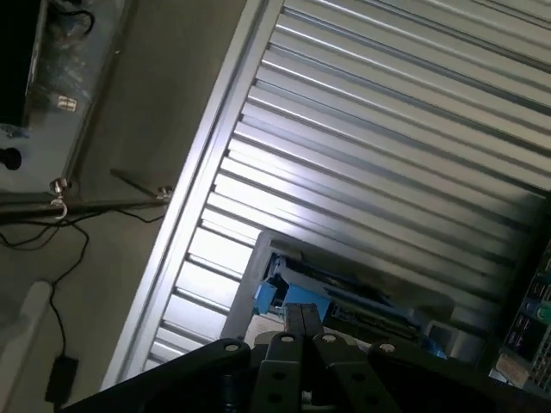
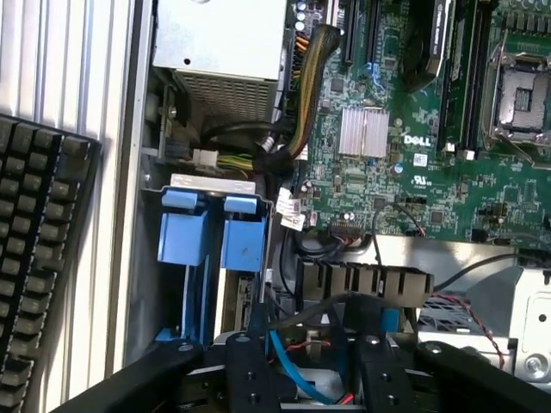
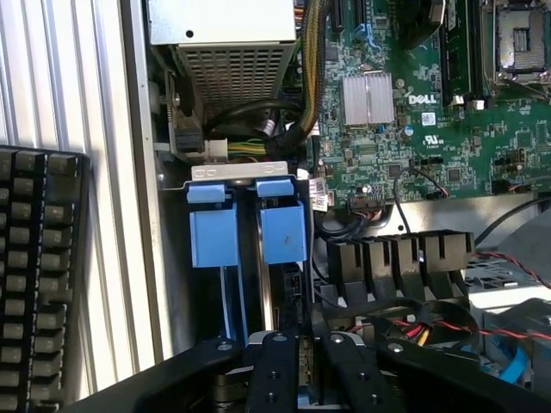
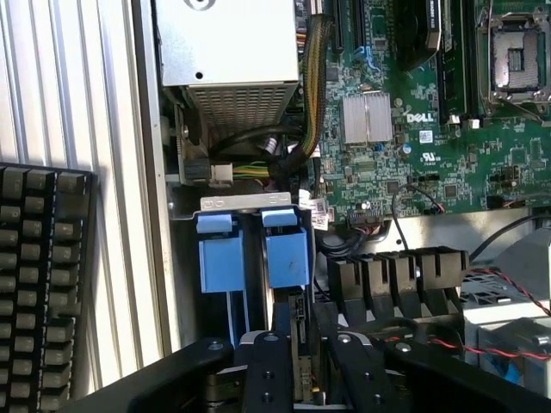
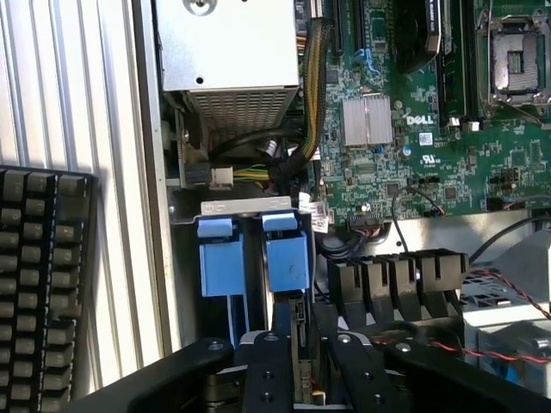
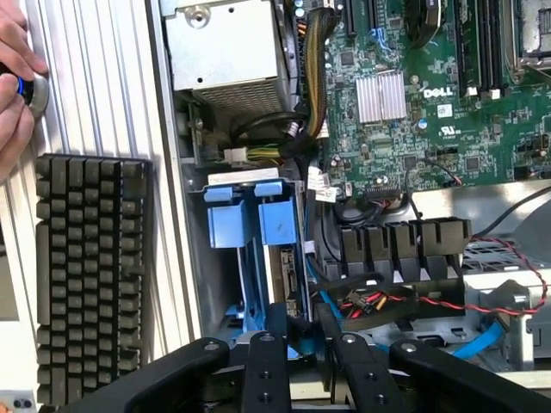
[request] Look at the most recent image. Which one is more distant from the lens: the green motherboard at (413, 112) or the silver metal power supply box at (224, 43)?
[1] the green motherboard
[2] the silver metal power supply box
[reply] 1
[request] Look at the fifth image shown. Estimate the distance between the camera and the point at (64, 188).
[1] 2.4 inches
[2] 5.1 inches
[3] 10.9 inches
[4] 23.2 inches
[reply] 3
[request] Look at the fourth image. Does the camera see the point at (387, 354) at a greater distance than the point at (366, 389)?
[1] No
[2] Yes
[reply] 2
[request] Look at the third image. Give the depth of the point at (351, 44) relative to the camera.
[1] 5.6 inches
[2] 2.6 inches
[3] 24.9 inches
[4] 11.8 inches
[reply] 4
